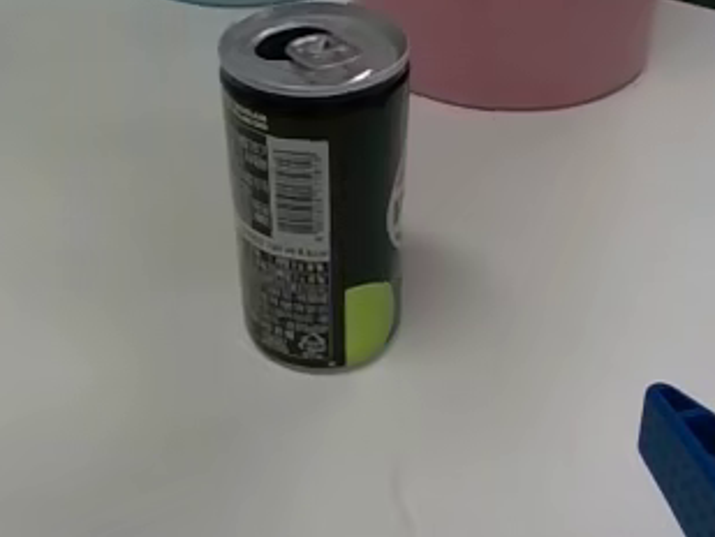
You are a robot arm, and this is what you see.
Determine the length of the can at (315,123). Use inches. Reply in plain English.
Tip to tip, the can at (315,123) measures about 4.4 inches.
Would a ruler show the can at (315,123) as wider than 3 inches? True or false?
False
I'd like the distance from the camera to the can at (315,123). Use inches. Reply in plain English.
From the viewpoint of this photo, the can at (315,123) is 9.1 inches away.
